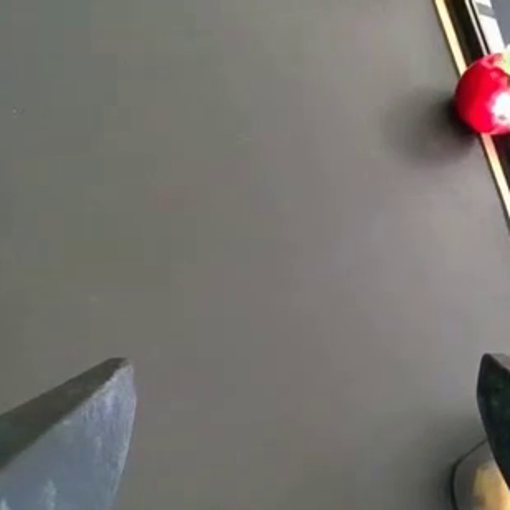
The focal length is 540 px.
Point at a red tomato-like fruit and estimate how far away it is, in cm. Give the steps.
Pixel: (499, 98)
Edges: (497, 53), (497, 133)
Size in the image = 133 - 53 = 80 px
True size ~ 6.6 cm
Distance = focal length * true size / size in the image = 540 * 6.6 / 80 = 44.5 cm
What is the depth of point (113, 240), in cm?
28.6
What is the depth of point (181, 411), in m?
0.278
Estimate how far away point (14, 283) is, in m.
0.254
